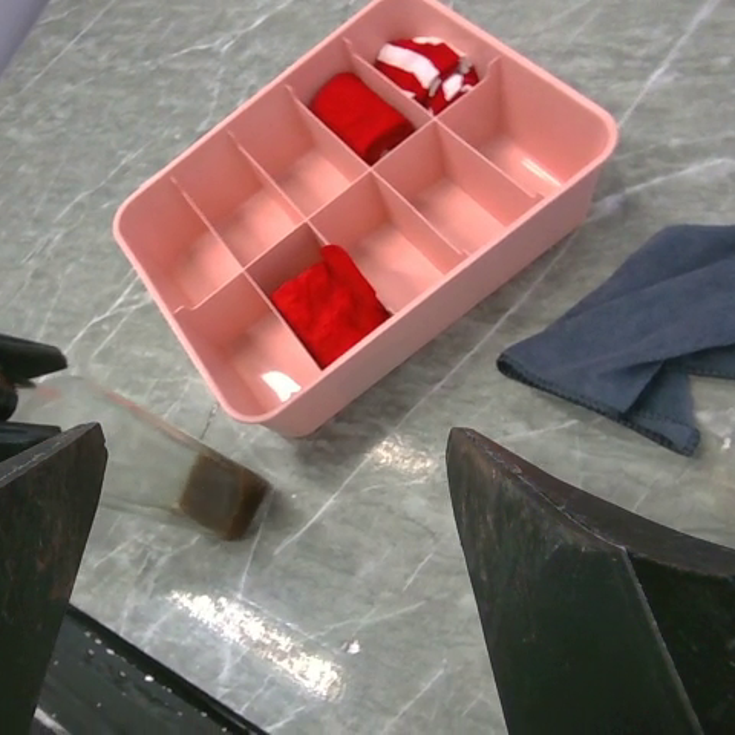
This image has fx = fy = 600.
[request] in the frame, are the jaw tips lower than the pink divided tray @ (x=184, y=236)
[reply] yes
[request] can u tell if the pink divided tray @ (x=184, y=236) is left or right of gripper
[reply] left
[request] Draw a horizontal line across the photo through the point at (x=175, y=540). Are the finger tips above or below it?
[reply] above
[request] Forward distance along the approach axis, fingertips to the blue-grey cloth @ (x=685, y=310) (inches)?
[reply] approx. 7.3 in
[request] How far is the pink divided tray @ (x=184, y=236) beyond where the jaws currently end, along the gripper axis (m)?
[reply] approx. 0.346 m
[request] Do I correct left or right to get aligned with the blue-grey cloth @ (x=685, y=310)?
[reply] right
